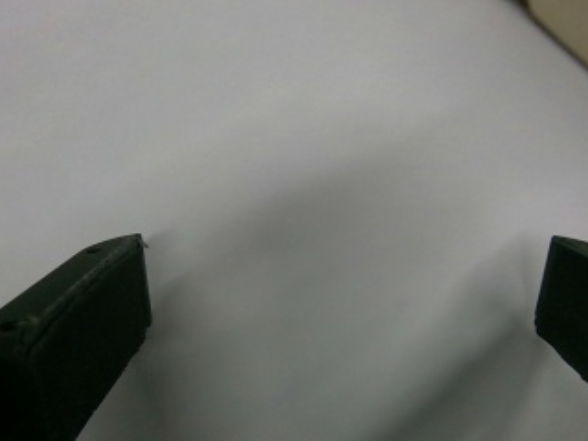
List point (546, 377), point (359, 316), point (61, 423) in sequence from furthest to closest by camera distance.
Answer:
1. point (359, 316)
2. point (546, 377)
3. point (61, 423)

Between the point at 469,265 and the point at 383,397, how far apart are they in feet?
0.160

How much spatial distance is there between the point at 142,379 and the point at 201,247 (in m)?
0.043

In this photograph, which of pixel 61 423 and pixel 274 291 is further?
pixel 274 291

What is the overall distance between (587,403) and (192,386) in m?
0.099

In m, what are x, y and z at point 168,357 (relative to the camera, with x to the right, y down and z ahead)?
(-0.033, 0.036, 0.105)

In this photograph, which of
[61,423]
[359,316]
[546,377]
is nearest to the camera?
[61,423]

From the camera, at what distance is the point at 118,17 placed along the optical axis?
16.3 cm

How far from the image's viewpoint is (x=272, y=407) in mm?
111

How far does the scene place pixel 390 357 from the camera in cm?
11.5

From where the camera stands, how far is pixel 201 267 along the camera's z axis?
0.411ft

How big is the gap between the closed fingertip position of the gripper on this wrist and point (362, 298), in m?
0.020

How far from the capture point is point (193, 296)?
0.384 ft

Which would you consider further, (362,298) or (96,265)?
(362,298)

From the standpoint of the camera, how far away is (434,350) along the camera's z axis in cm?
11.6

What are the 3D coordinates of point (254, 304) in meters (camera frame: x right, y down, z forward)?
(-0.012, 0.025, 0.121)

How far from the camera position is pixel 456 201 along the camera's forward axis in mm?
132

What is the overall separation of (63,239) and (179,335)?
0.167 feet

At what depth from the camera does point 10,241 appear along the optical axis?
0.128 meters

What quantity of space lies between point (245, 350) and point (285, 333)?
0.49 inches

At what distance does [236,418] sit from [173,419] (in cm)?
1.7

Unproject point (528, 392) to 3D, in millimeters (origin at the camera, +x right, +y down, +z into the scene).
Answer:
(66, 49, 110)

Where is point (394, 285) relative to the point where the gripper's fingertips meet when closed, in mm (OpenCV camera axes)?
(18, 13, 9)

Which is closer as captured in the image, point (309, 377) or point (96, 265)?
point (96, 265)

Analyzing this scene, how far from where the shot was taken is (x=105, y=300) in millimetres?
77

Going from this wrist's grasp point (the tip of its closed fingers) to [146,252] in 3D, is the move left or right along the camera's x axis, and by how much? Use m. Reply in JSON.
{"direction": "left", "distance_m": 0.059}
